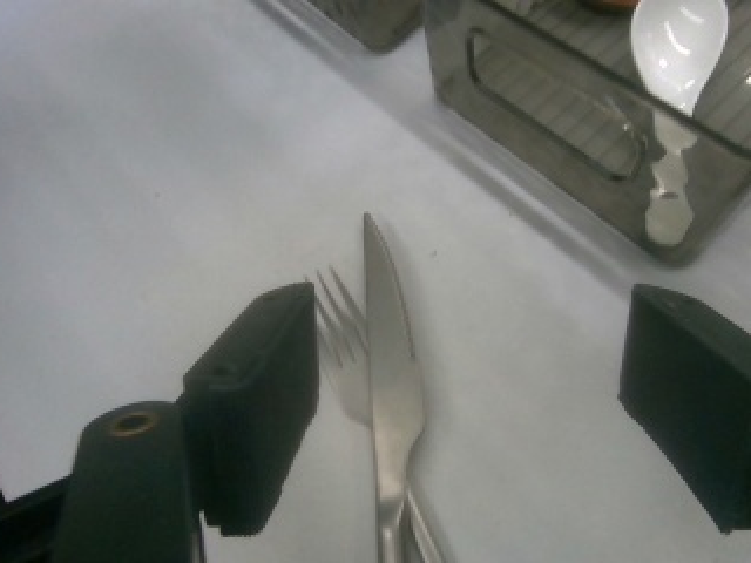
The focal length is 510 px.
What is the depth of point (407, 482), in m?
0.187
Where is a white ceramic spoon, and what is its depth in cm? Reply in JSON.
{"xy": [679, 26], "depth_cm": 23.7}
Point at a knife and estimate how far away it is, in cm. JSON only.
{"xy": [395, 369], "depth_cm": 20.2}
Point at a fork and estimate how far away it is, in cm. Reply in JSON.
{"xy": [343, 341], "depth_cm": 21.6}
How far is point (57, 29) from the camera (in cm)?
32.6
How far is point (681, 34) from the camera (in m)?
0.236
